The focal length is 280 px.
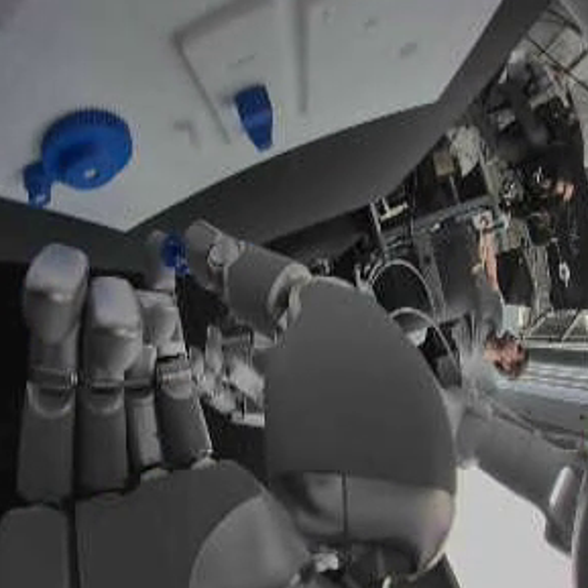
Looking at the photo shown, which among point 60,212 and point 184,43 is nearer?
point 184,43

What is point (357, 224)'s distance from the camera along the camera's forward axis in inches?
59.99

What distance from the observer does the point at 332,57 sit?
161 mm

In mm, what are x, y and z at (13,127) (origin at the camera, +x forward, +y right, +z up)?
(86, -149, 81)

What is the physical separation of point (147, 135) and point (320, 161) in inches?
9.55

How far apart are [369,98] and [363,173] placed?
0.24 meters

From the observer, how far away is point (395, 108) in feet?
0.87

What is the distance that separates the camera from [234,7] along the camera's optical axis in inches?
4.24

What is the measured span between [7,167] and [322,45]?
0.21m

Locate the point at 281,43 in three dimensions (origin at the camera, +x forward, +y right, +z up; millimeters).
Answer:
(142, 0, 121)

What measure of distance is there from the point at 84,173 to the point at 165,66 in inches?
2.99

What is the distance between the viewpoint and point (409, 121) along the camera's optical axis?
0.32 m

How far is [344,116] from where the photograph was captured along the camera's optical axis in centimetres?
25.0

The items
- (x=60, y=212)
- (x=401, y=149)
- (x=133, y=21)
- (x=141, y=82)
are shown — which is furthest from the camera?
(x=401, y=149)

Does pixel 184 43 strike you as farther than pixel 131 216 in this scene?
No

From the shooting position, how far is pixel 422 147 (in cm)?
42.8

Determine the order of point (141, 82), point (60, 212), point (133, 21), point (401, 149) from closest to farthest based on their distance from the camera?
point (133, 21) < point (141, 82) < point (60, 212) < point (401, 149)

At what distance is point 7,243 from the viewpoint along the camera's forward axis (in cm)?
17.7

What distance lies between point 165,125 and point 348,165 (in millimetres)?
302

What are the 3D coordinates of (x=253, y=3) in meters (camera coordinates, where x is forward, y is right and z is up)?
(0.108, -0.012, 0.116)

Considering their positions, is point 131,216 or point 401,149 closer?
point 131,216

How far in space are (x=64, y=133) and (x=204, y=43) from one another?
0.291 ft

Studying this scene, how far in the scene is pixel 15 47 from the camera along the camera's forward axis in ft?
0.19
